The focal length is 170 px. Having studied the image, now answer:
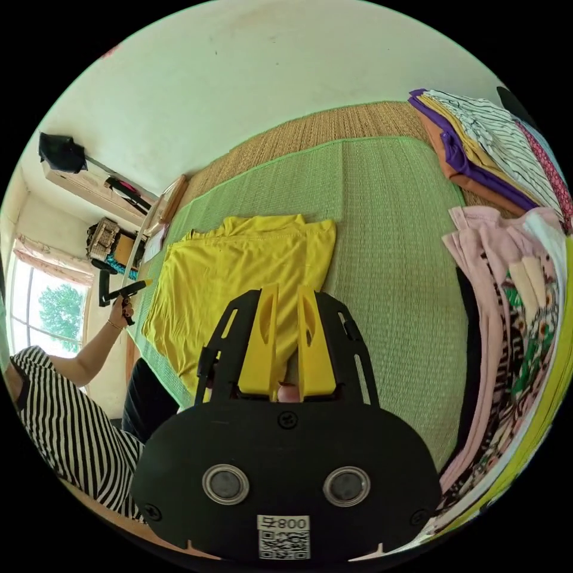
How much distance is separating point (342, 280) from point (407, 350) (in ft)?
0.41

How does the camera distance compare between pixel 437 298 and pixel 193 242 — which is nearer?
pixel 437 298

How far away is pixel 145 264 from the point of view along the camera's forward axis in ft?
2.56

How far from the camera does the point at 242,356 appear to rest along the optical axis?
71 mm

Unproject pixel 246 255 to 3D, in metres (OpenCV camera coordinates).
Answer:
(-0.085, -0.073, 0.323)

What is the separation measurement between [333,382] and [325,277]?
0.625 feet

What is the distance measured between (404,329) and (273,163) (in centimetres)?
50.0

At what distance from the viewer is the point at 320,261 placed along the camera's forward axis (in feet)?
0.79

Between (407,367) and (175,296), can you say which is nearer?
(407,367)

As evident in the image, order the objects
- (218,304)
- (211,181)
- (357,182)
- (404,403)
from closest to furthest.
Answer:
(404,403)
(357,182)
(218,304)
(211,181)

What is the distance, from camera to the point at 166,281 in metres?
0.52

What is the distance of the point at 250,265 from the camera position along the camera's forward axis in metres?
0.31

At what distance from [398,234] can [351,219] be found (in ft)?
0.25

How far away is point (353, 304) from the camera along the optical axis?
21.4 centimetres

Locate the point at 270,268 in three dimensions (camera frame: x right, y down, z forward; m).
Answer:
(-0.032, -0.039, 0.284)

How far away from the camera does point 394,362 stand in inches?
6.71

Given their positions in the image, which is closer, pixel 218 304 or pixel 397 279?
pixel 397 279

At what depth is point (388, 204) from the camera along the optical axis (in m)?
0.22

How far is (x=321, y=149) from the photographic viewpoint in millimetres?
317

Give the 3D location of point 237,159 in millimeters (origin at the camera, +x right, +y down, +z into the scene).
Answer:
(-204, -515, 516)

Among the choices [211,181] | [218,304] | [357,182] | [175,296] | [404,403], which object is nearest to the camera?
[404,403]

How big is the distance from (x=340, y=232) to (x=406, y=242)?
0.329 ft

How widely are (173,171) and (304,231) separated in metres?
1.05
